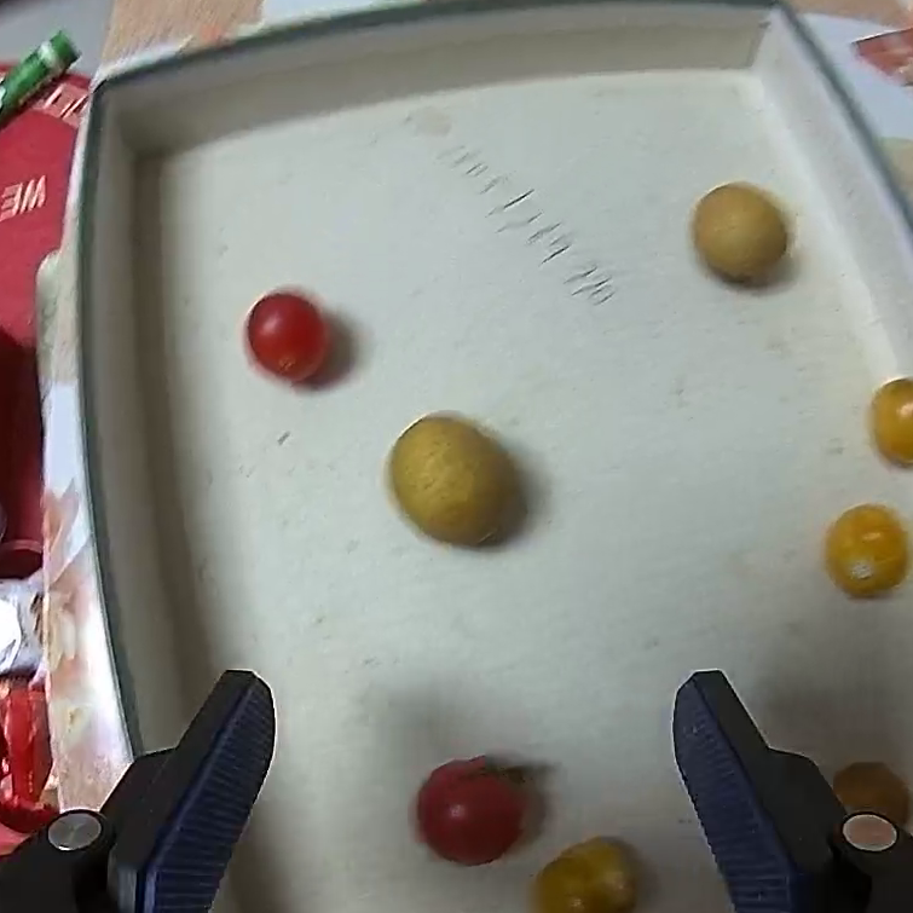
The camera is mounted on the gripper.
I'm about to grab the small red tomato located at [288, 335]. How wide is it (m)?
0.021 m
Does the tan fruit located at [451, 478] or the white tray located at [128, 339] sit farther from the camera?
the white tray
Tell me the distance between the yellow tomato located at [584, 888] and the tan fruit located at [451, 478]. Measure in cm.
8.9 cm
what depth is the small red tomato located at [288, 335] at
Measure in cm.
16.2 cm
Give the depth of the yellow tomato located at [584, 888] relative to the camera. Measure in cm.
13.7 cm
